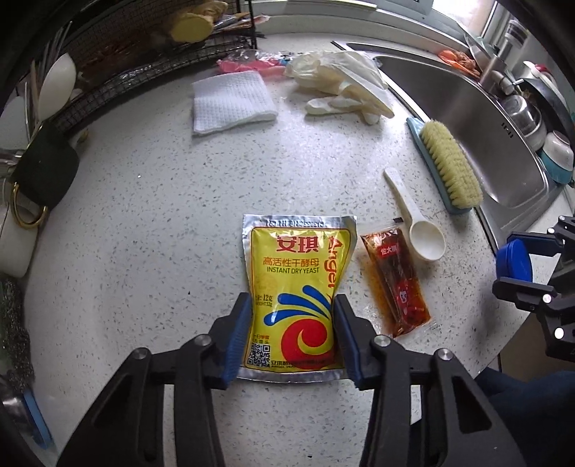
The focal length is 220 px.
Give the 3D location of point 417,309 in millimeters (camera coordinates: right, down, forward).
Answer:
(82, 44, 119)

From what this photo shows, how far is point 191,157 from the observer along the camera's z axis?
0.511 feet

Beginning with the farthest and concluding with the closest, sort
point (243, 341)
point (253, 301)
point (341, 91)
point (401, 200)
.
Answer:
point (341, 91), point (401, 200), point (253, 301), point (243, 341)

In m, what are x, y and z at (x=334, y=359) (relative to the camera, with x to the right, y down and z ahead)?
(0.024, 0.065, 0.106)

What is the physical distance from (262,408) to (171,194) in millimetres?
158

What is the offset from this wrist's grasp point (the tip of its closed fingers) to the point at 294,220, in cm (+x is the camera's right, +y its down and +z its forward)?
(0.3, -4.7, 0.1)

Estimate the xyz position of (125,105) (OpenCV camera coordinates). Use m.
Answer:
(-0.222, -0.182, 0.188)

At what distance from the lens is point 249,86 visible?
182 millimetres

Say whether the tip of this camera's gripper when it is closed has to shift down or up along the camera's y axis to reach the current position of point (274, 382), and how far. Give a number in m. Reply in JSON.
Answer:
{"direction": "down", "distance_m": 0.044}

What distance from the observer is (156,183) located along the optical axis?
0.480ft

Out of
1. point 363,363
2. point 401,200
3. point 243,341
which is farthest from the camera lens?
point 401,200

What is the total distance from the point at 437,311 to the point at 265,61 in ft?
0.95

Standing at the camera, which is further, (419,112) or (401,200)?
(419,112)

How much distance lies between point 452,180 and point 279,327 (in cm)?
16.7

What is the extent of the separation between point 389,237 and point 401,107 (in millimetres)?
176

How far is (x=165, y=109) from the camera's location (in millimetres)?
180

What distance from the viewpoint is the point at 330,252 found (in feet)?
0.41

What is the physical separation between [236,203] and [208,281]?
0.178 ft

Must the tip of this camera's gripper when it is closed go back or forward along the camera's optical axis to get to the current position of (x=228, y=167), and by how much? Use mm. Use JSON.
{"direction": "forward", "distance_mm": 22}

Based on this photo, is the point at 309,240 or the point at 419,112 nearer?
the point at 309,240

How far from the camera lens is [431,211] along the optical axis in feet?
0.49

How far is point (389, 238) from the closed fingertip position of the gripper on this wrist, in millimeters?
73

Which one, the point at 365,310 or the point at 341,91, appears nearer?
the point at 365,310

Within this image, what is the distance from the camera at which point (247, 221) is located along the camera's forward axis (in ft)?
0.44

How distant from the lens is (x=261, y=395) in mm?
103

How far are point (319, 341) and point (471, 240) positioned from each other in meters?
0.15

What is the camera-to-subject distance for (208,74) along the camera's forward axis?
205mm
